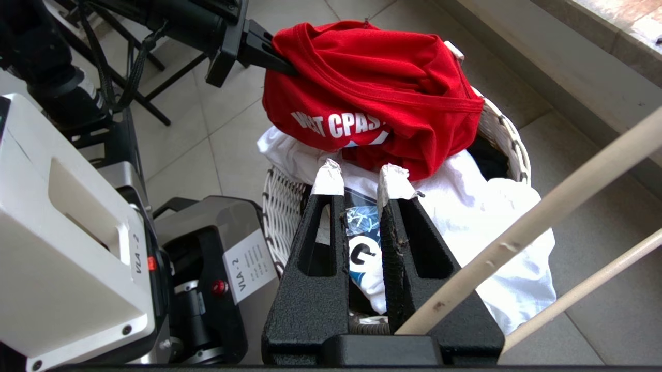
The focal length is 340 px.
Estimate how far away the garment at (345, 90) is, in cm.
37.3
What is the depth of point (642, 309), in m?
0.55
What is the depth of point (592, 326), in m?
0.57
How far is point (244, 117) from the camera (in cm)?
119.1
